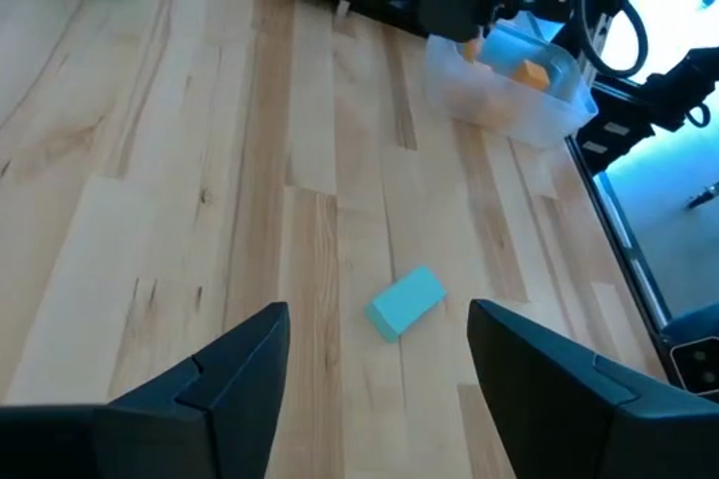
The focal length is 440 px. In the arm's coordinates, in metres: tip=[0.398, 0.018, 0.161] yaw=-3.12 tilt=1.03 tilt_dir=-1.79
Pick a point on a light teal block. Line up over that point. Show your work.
Light teal block: at (409, 297)
Going straight down, the gripper lands at: (248, 451)
Gap right in the picture ≈ 0.100 m
Gap up in the picture ≈ 0.106 m
Picture right, in the arm's axes = (cos(yaw), sin(yaw)) = (cos(-3.12), sin(-3.12)) = (-1.000, -0.022)
Picture up, in the arm's axes = (-sin(yaw), cos(yaw)) = (0.022, -1.000)
Move = gap right × picture right + gap up × picture up = 0.100 × (-1.000, -0.022) + 0.106 × (0.022, -1.000) = (-0.098, -0.108) m
Target = tip + move = (0.398, 0.018) + (-0.098, -0.108) = (0.300, -0.090) m
Distance to move = √((-0.098)² + (-0.108)²) = 0.146 m
Lined up already (within 0.02 m)? 0.146 ≥ 0.02, so no
